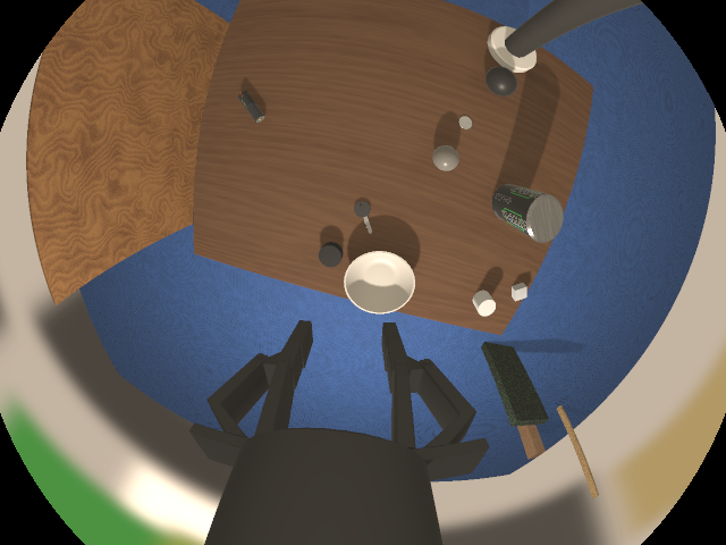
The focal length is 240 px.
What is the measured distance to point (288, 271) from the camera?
447 millimetres

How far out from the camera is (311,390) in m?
2.047

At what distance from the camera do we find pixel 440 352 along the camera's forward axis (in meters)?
1.719

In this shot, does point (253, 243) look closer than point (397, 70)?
No

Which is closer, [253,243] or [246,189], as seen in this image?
[246,189]

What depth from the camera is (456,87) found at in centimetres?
28.3

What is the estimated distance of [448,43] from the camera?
9.70 inches

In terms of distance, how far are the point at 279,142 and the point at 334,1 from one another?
28.5cm

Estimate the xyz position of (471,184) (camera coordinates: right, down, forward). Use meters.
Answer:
(0.177, -0.143, 0.350)

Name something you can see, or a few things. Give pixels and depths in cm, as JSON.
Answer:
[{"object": "can", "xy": [529, 211], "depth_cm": 24.7}, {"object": "battery", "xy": [251, 107], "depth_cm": 30.1}, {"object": "cylinder", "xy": [483, 303], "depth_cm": 40.4}, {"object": "ball", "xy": [446, 158], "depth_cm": 30.3}, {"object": "cap", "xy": [330, 254], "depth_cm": 40.4}, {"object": "coin", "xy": [465, 123], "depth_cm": 30.6}]

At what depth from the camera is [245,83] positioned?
0.967 ft

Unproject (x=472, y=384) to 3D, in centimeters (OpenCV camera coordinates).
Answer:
(98.9, 101.0, 187.6)

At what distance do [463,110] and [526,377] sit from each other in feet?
5.814

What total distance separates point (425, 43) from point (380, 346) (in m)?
1.735

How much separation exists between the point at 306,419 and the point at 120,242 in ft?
8.626

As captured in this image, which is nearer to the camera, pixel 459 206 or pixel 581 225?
pixel 459 206

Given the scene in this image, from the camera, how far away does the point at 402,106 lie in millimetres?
307

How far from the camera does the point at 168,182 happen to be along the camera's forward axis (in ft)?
1.450
